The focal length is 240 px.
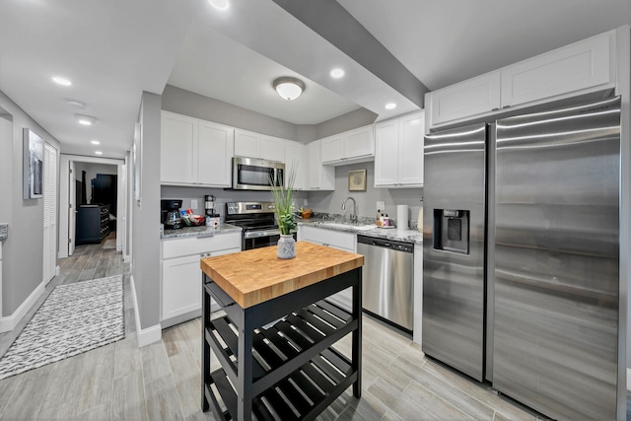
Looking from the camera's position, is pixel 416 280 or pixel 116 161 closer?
pixel 416 280

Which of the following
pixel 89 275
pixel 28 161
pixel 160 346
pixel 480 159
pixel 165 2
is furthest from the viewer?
pixel 89 275

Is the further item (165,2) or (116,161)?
(116,161)

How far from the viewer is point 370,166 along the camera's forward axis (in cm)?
348

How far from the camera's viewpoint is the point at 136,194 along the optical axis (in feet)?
8.11

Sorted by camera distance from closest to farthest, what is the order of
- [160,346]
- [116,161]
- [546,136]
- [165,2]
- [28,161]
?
[165,2], [546,136], [160,346], [28,161], [116,161]

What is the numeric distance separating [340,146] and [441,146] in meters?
1.73

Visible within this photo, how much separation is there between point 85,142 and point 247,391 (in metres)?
5.08

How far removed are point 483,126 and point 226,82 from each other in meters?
2.59

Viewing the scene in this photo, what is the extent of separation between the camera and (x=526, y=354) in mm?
1546

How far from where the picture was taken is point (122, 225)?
5.41 metres

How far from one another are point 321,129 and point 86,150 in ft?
15.2

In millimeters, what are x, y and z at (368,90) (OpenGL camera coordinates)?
(473, 1078, -2111)

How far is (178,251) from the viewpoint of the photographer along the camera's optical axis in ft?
7.95

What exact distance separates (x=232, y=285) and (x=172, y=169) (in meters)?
2.22

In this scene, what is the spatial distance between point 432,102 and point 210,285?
2.38m

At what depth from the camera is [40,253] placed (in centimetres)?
319

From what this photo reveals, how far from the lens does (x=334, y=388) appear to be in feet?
4.60

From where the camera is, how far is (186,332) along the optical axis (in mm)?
2365

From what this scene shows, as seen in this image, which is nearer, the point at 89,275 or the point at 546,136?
the point at 546,136

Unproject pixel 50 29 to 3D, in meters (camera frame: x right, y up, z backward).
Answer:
(-1.55, 1.06, -1.38)

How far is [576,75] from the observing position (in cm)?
151

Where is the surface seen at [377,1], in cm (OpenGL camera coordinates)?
(39, 132, -148)
